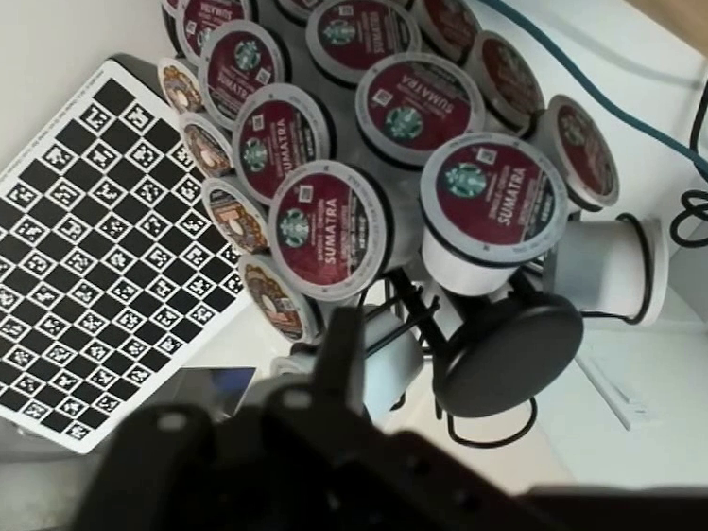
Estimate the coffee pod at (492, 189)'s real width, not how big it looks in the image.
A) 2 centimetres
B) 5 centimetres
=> B
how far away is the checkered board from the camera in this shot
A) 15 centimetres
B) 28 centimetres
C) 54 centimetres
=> C
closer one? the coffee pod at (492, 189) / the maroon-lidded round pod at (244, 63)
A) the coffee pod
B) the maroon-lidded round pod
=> A
